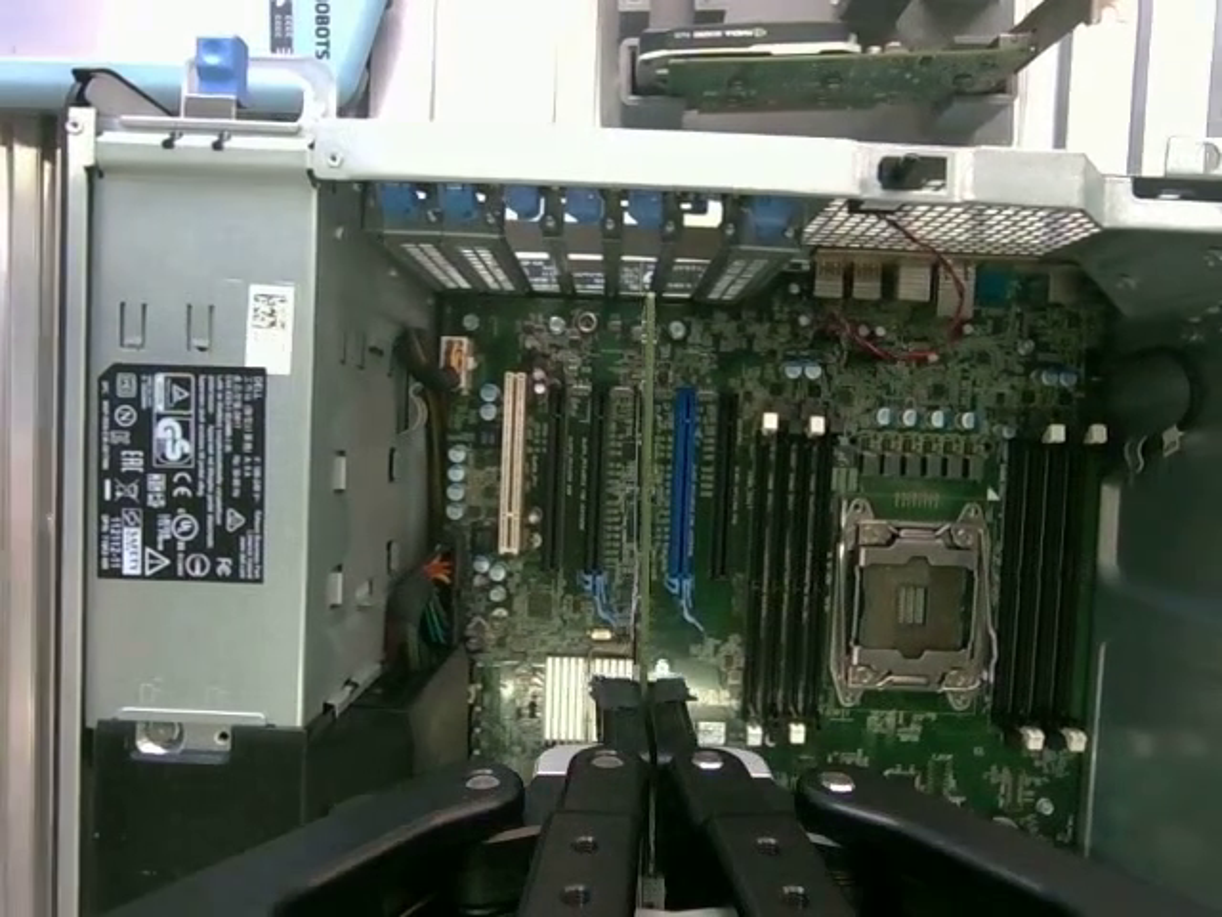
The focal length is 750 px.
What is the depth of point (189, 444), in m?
0.220
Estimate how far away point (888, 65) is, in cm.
30.6
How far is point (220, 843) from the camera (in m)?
0.223
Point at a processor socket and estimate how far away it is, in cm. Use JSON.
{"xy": [909, 612], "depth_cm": 36.8}
